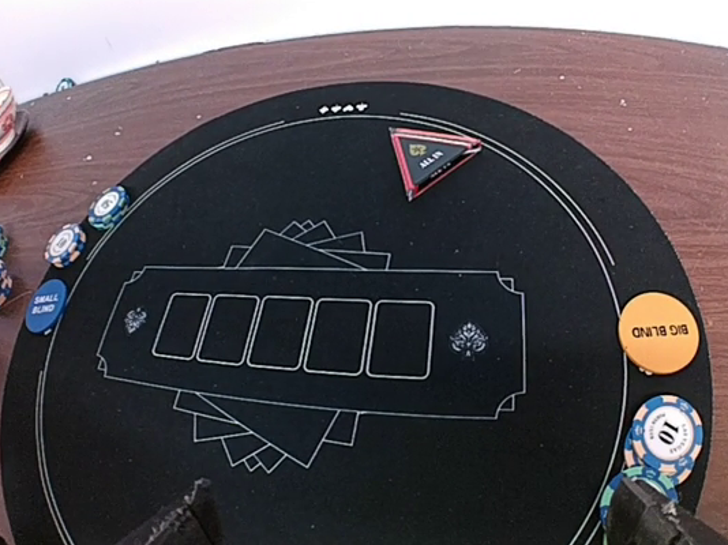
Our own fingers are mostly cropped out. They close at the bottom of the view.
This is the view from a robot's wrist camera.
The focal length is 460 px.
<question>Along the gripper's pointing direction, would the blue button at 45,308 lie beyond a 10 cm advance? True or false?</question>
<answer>True</answer>
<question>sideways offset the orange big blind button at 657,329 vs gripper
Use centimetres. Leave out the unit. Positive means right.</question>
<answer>13.3</answer>
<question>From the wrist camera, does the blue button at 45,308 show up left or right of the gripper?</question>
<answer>left</answer>
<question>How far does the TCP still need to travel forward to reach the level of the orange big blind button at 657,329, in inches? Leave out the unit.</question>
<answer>5.3</answer>
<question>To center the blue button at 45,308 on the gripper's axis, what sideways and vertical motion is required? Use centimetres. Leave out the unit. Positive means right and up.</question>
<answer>[-29.2, -5.5]</answer>
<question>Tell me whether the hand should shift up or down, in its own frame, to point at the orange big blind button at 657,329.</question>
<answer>down</answer>
